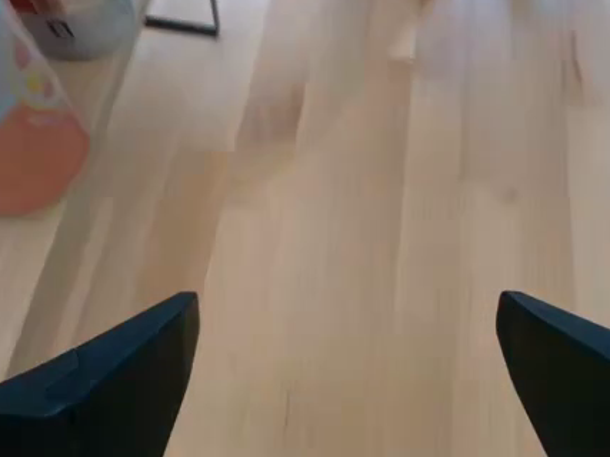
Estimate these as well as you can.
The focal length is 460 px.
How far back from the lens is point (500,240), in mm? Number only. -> 369
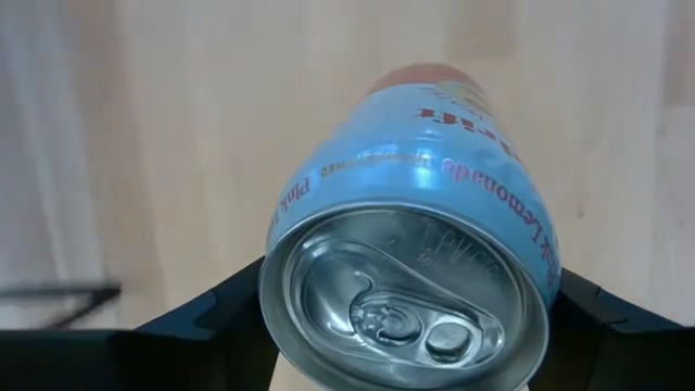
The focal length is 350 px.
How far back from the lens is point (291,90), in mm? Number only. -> 255
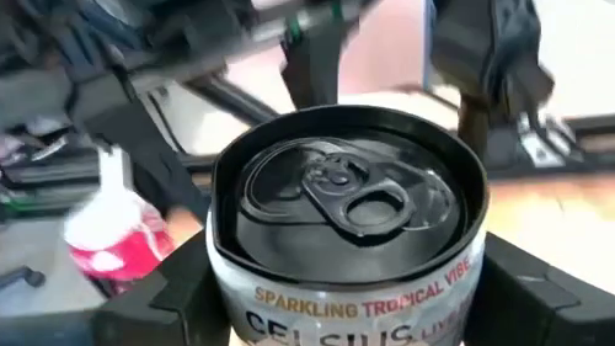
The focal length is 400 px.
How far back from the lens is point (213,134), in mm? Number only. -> 562
